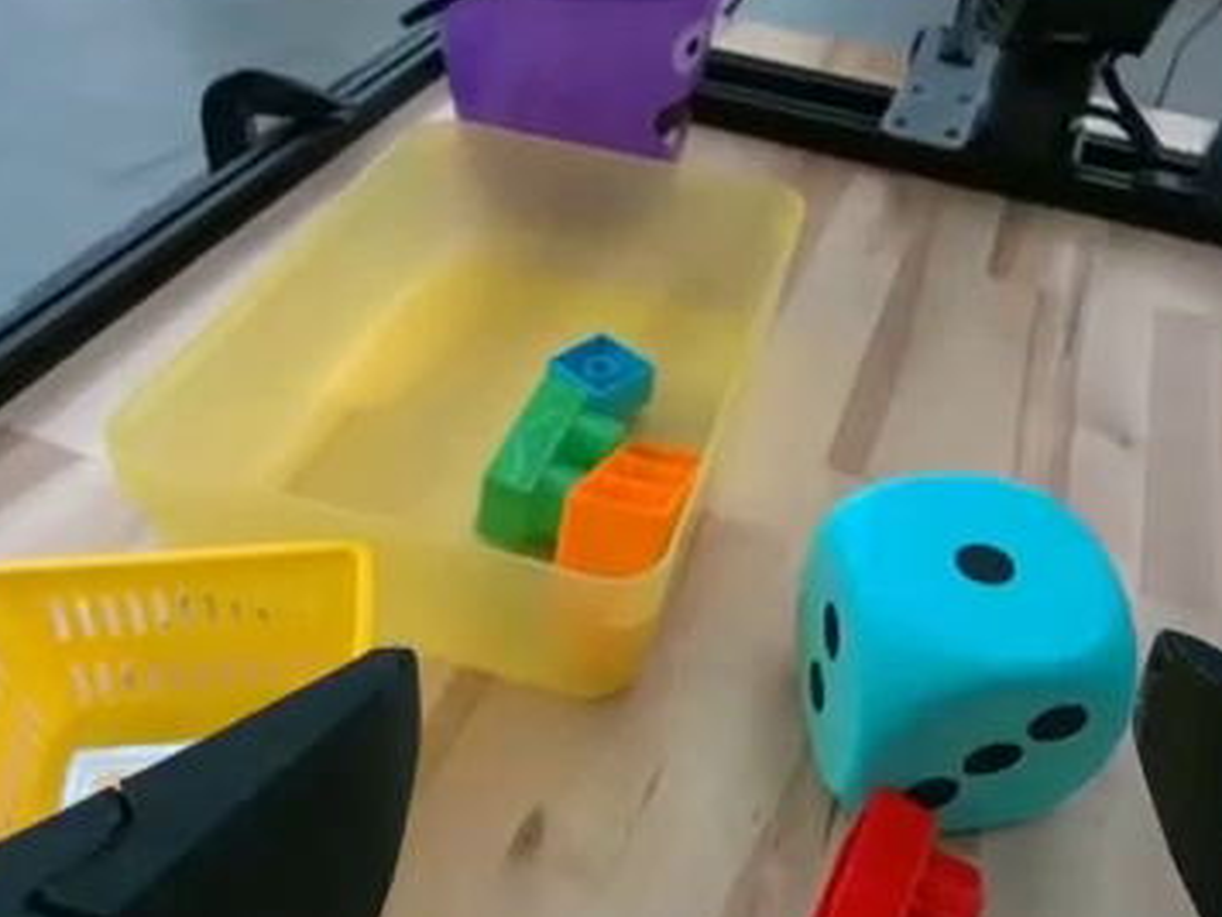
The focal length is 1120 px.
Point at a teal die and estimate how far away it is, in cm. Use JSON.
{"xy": [962, 599], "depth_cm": 30.3}
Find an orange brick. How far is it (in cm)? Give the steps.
Pixel: (619, 513)
Edge pixels: (571, 495), (678, 521)
Size in the image = √((678 - 571)² + (521 - 495)²) = 110 px
Physical size ≈ 3.4 cm
Depth = focal length · physical size / size in the image = 1120 · 3.4 / 110 = 34.6 cm
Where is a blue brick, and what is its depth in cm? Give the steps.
Pixel: (595, 365)
Edge pixels: (578, 344), (641, 408)
Size in the image = √((641 - 578)² + (408 - 344)²) = 90 px
Physical size ≈ 3.8 cm
Depth = focal length · physical size / size in the image = 1120 · 3.8 / 90 = 47.3 cm
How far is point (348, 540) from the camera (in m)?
0.330
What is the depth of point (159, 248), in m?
0.514
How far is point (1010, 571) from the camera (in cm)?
31.3
